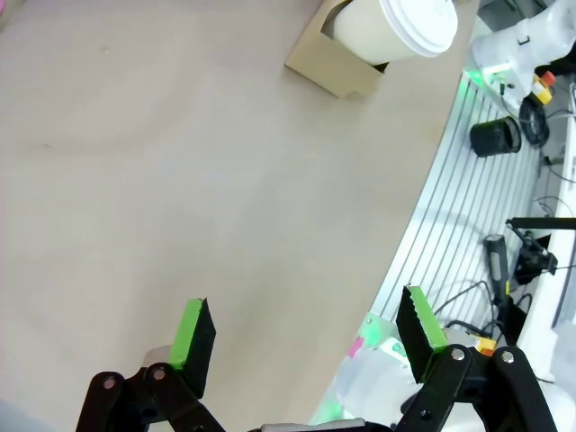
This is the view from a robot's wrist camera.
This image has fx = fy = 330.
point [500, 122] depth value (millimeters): 590
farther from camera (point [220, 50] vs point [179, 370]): point [220, 50]
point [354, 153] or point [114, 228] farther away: point [354, 153]
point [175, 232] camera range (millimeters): 336
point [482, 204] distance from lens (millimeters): 675
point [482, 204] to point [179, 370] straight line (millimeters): 767
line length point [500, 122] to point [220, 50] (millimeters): 601
